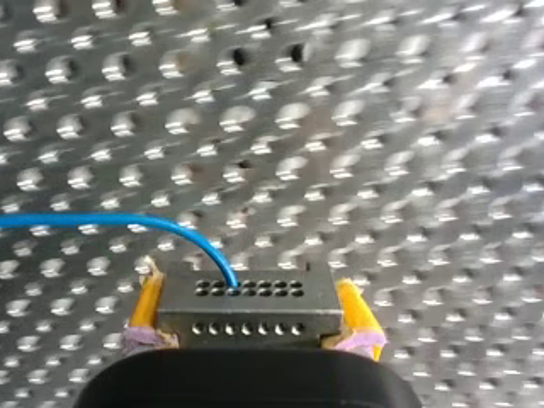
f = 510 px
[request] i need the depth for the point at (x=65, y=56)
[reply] Maybe 6.9 inches.
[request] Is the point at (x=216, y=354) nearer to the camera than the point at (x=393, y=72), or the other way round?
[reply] The point at (x=216, y=354), it seems.
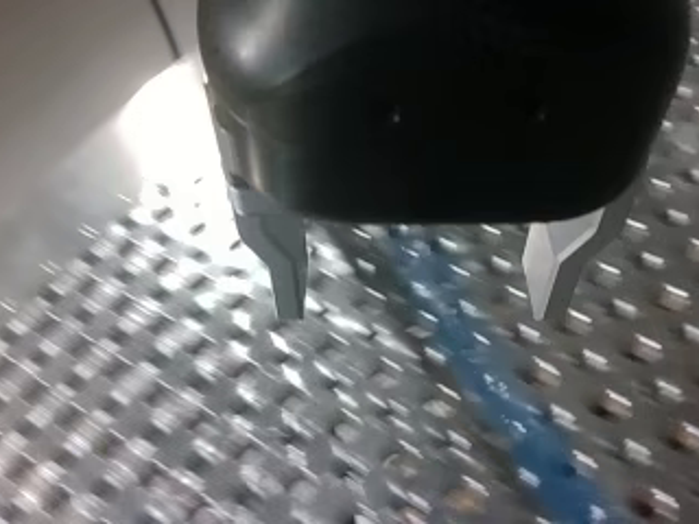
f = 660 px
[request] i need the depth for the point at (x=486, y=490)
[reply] Maybe 6.7 inches.
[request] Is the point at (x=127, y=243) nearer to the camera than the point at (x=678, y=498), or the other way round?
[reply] The point at (x=678, y=498), it seems.
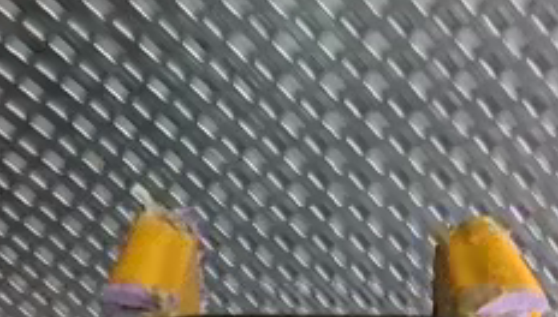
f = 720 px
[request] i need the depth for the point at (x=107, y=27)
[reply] Maybe 12.7 inches.
